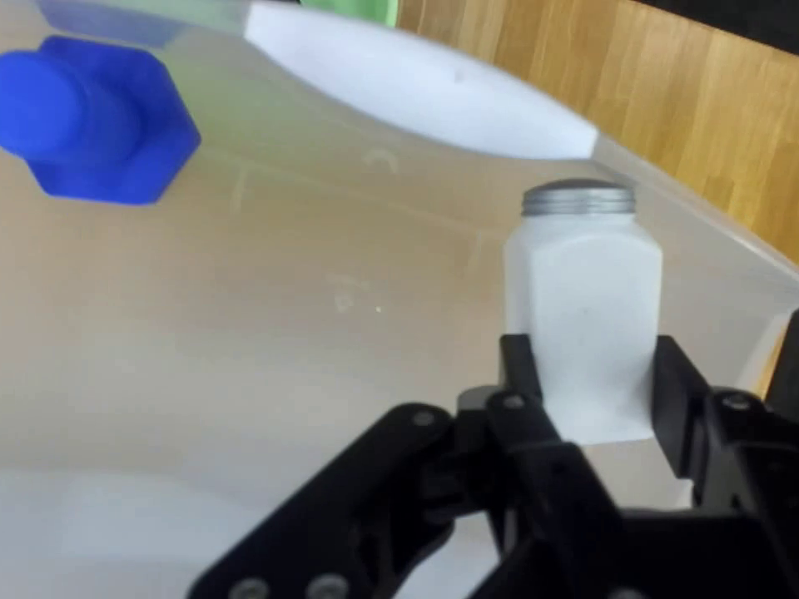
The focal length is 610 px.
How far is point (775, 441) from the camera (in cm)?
10.9
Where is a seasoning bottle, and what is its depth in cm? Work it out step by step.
Pixel: (593, 317)
Edge pixels: (504, 312), (659, 312)
Size in the image = 659 - 504 = 155 px
Physical size: about 4.0 cm
Distance = focal length * physical size / size in the image = 610 * 4.0 / 155 = 15.7 cm
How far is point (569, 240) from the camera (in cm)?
15.4
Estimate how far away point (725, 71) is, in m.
0.473
